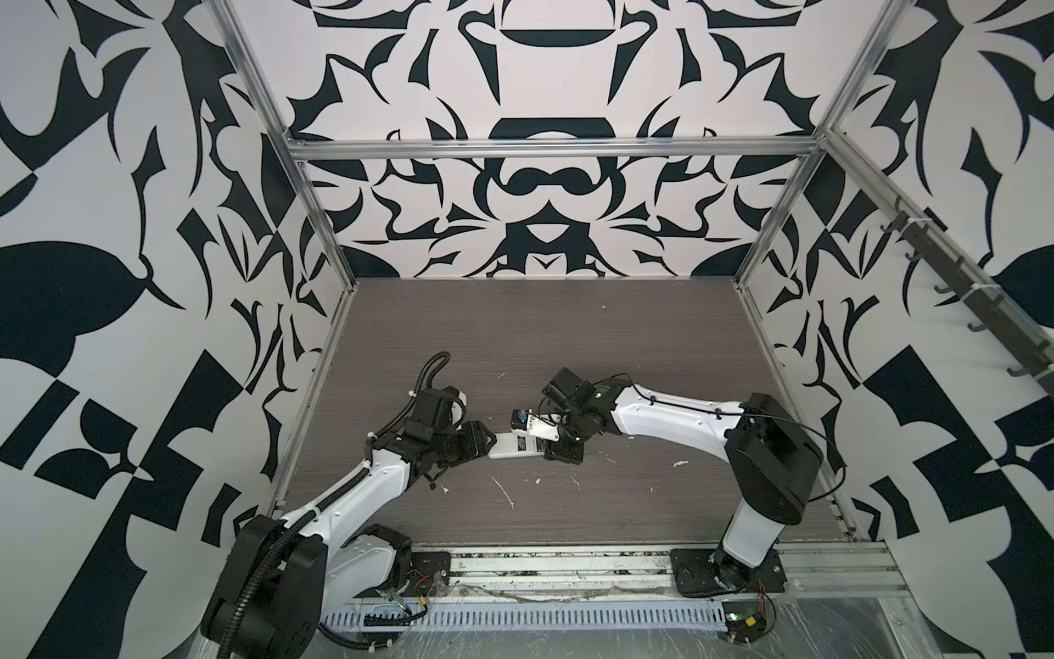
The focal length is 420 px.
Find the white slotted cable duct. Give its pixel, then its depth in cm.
(688, 613), 72.3 cm
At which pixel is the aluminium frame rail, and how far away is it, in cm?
(564, 149), 93.5 cm
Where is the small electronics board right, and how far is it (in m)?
(746, 620), 0.719 m
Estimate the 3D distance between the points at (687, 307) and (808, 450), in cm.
73.9
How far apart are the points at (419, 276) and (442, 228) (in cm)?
19.8
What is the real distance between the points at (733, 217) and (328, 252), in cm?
110.9
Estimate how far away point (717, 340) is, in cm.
112.0
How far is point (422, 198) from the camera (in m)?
1.061
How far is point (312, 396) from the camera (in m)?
1.048
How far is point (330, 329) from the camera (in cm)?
118.4
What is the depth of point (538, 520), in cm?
81.8
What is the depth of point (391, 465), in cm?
57.9
